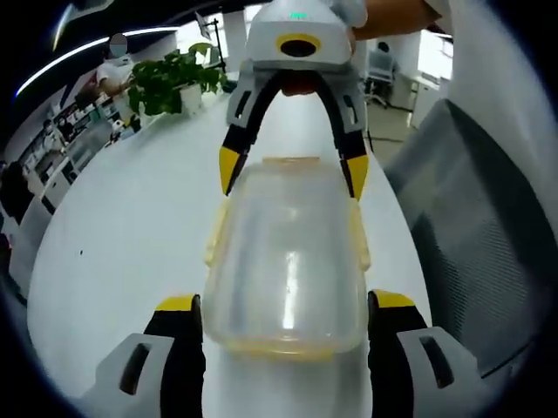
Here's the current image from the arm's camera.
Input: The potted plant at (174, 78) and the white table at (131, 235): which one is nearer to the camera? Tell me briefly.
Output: The white table is nearer the lens.
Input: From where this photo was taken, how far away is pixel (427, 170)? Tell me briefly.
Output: I'd estimate 216 mm.
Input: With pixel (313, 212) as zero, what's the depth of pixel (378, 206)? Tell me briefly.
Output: 41 mm behind.
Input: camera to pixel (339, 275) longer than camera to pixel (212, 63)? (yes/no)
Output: no
